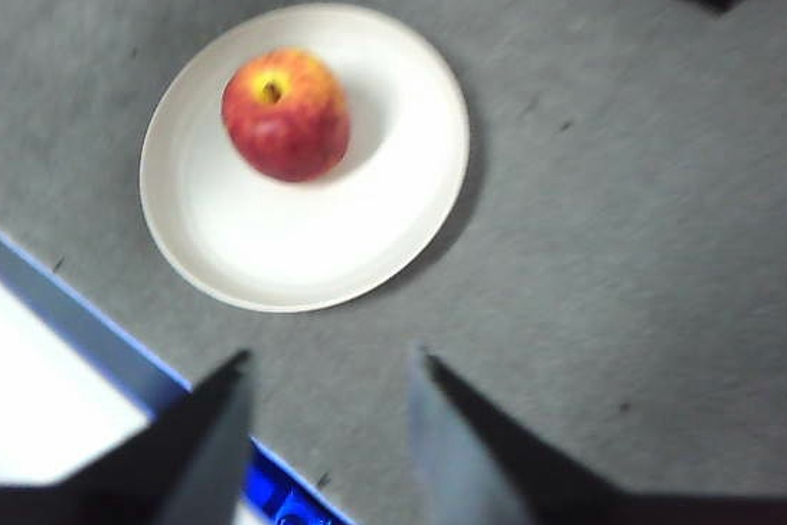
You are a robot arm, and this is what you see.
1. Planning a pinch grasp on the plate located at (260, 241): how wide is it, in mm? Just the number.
205
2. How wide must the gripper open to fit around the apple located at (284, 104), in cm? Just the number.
6.9
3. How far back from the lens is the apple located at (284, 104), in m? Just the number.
0.355
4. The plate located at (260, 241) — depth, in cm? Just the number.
40.0
